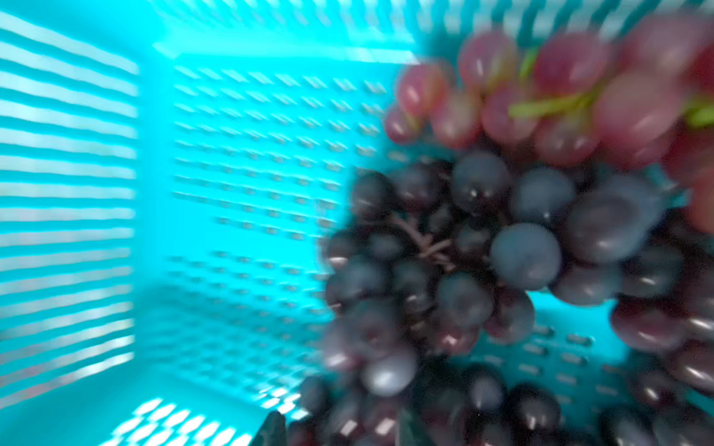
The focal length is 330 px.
Could you estimate how far point (316, 159) is from the camera? Report lengths in centimetres.
Answer: 17.0 centimeters
Could you estimate how far point (123, 293) is from the camera? Report lengths in centimetres.
Answer: 18.3 centimeters
Could you estimate how far point (311, 7) is from the camera? Report lengths in centimetres.
Answer: 14.3 centimeters
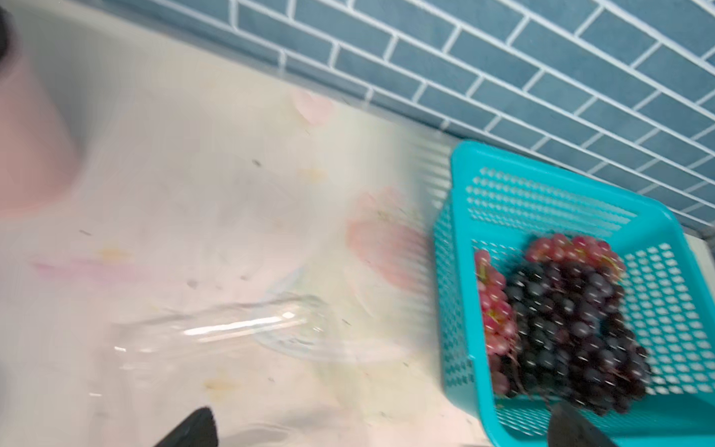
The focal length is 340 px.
Could you estimate how far point (119, 419) is from the camera? Report lengths in centimetres.
Answer: 25.5 centimeters
Could you estimate how far point (131, 99) is from the camera? Report lengths in centimetres.
Answer: 36.0 centimeters
Could you estimate how far point (531, 271) is from the camera? Report lengths in centimetres.
Answer: 40.0 centimeters
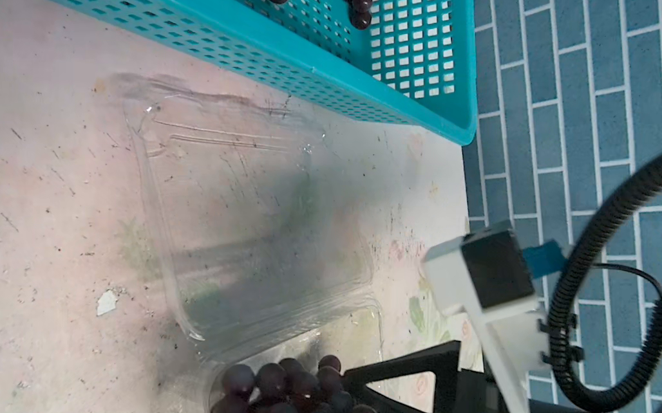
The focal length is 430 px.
Could you estimate how far point (538, 34) is from the camera? Report lengths in centimetres.
Answer: 62.6 centimeters
Could you estimate how far point (551, 210) is from the camera? Report lengths in centimetres.
Answer: 64.5 centimeters
Could you estimate how far point (388, 18) is from the camera? Report lengths in centimetres.
Answer: 42.0 centimeters
